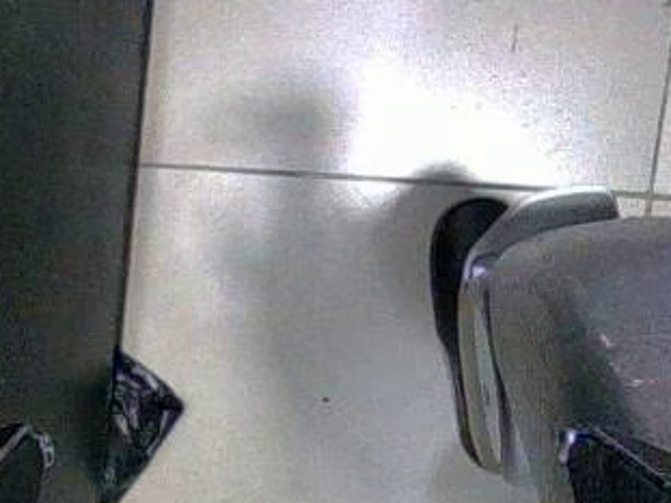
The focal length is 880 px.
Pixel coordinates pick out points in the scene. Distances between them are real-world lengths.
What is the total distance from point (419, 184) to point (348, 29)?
0.381ft

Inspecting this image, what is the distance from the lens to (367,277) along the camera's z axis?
2.105 feet

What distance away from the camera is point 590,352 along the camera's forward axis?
0.163 meters

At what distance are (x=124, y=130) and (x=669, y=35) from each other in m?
0.366

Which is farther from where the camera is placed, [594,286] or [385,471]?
[385,471]

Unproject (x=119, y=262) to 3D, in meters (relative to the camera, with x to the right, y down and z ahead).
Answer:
(-0.154, 0.008, 0.619)

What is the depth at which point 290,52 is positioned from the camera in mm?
622

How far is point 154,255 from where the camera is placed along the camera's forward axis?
0.640 m

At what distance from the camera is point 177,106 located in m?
0.626

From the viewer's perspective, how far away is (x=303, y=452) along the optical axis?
2.150ft

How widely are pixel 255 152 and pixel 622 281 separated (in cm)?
46.8

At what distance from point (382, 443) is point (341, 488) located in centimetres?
4.8

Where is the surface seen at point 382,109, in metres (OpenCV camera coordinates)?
(0.031, -0.096, 0.624)

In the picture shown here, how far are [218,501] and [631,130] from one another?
1.300 feet

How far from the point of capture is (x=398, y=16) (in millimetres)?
618

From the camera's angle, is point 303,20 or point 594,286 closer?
point 594,286

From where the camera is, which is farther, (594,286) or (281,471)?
(281,471)

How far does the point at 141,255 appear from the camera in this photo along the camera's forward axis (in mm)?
641

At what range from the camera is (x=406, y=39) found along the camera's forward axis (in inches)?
24.39

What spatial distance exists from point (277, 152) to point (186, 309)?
0.433 ft

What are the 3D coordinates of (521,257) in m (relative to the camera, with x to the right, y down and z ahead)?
(0.048, 0.002, 0.239)
